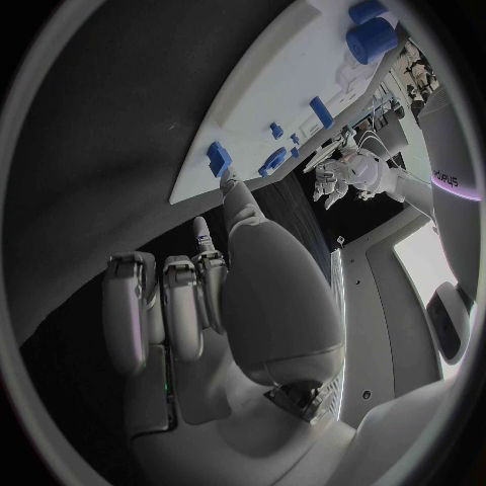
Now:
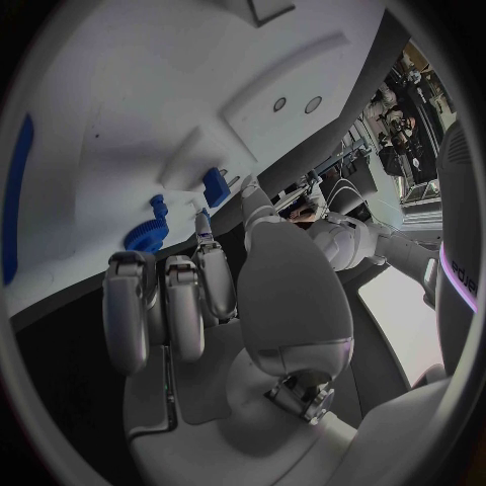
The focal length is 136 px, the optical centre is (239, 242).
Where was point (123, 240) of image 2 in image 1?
[268, 156]
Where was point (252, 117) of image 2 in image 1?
[332, 107]
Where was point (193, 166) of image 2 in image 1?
[312, 123]
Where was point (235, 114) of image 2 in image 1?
[329, 107]
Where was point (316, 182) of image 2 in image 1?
[350, 135]
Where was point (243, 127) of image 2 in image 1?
[329, 110]
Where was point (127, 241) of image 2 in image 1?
[271, 157]
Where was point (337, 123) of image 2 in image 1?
[364, 93]
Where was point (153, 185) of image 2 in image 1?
[297, 128]
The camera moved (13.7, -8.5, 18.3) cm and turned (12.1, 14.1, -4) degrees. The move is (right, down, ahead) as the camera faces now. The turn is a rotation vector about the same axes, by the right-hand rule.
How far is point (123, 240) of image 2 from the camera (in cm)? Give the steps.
Same point in image 1: (268, 156)
Lens distortion: too large to triangulate
Depth: about 12.6 cm
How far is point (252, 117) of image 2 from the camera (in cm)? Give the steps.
Same point in image 1: (332, 107)
Lens distortion: too large to triangulate
Depth: about 8.7 cm
